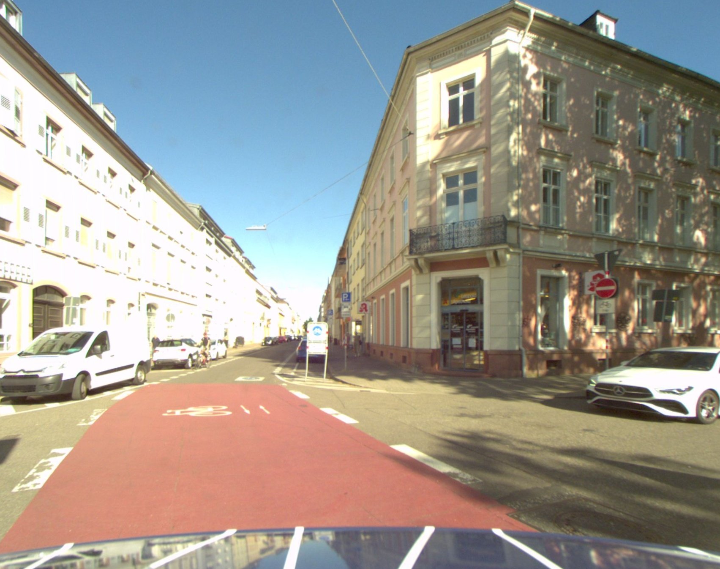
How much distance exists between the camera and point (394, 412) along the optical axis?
847cm

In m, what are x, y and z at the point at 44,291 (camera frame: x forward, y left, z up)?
(14.11, 13.05, -0.18)

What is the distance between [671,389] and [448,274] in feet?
24.6

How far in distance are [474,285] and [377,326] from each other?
28.1 feet

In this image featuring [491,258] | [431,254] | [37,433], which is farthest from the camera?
[431,254]

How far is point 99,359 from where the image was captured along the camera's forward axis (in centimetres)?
878

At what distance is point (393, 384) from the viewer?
1284 cm

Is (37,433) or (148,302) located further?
(148,302)

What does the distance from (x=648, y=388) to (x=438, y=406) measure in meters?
3.93

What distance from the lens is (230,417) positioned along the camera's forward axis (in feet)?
23.5

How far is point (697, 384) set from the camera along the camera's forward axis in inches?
317

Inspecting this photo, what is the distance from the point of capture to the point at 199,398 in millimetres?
9372

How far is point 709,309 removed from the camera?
63.7 ft

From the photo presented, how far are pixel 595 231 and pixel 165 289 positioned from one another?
25.1m

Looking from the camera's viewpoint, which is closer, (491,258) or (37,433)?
(37,433)

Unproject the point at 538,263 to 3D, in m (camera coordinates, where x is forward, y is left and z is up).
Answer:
(14.44, -5.90, 0.58)

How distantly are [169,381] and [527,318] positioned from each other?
12.8 m

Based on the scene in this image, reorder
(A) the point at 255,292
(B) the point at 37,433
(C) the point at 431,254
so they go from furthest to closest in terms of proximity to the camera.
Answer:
(A) the point at 255,292 > (C) the point at 431,254 > (B) the point at 37,433

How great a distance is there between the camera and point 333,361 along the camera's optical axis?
2398 cm

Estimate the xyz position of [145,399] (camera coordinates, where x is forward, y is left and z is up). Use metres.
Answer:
(9.18, 5.72, -3.01)

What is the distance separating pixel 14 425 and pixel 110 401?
2522 mm

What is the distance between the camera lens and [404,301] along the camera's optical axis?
1760 centimetres

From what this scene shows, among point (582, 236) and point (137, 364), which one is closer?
point (137, 364)
